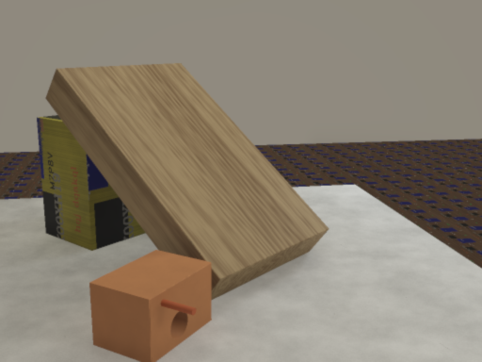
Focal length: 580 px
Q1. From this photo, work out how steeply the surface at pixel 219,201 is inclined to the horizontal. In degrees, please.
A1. 37 deg

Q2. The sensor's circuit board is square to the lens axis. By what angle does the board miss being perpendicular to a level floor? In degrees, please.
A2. 14 deg

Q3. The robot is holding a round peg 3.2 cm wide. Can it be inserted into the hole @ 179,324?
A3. no

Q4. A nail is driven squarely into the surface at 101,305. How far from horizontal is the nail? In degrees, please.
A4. 0 deg

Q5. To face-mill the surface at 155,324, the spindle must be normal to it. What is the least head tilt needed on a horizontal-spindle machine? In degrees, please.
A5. 0 deg

